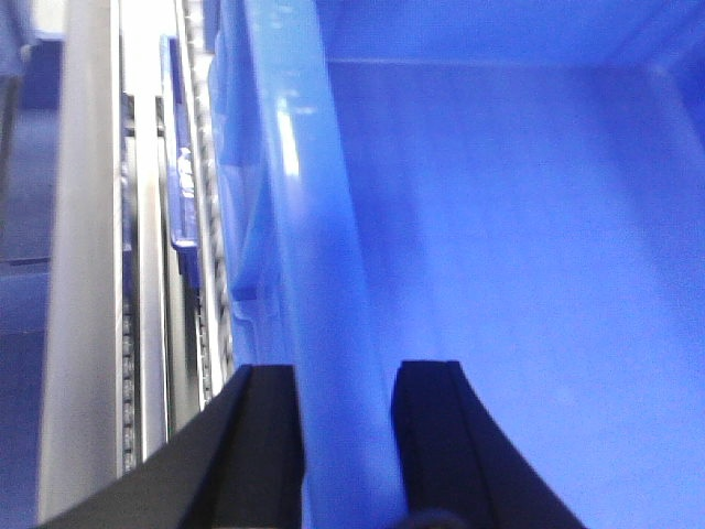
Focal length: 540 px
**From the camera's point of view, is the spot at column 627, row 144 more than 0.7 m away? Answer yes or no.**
No

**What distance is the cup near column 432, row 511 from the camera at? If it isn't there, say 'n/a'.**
n/a

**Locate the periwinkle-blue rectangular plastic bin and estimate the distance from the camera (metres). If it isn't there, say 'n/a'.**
column 496, row 220, 0.308 m

